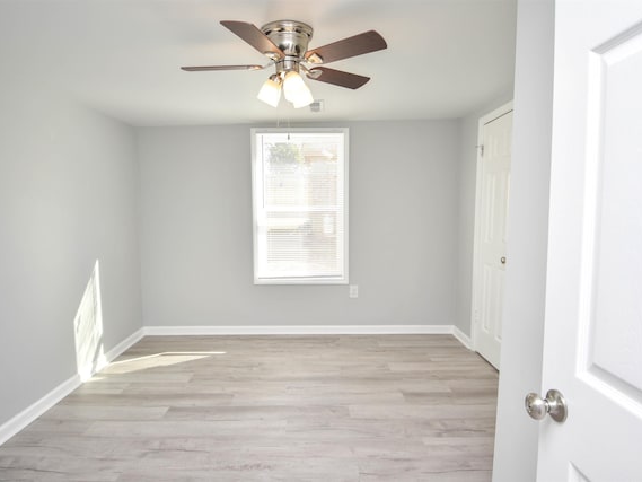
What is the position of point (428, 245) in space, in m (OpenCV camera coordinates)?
(1.12, 0.05, 3.87)

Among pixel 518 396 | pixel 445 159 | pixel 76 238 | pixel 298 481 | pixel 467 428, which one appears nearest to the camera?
pixel 518 396

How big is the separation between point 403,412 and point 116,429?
1.79 m

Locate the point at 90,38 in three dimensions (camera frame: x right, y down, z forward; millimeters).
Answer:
(-1129, -991, 1831)

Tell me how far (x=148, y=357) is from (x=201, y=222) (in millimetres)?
1374

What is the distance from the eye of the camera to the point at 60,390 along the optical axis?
2.65m

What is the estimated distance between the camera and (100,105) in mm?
2989

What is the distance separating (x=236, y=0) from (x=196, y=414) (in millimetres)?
2351

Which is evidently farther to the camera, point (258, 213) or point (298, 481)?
point (258, 213)

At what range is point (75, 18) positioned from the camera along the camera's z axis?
1.64 metres

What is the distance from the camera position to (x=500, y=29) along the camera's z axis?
1.80 metres

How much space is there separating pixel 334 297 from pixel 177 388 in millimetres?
1740

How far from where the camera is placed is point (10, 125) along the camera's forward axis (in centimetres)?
223

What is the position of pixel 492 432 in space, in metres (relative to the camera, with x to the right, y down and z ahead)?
(1.01, 1.13, 2.20)

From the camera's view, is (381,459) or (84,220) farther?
(84,220)

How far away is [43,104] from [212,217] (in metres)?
1.69

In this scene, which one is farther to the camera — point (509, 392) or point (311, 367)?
point (311, 367)

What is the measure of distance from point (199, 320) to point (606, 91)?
3.91 metres

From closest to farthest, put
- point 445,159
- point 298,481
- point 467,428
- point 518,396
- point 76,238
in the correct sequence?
point 518,396, point 298,481, point 467,428, point 76,238, point 445,159

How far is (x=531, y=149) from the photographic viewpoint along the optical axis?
3.91ft

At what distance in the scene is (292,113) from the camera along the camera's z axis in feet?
11.3

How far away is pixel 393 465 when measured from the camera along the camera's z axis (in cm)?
194

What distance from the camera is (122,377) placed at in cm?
300
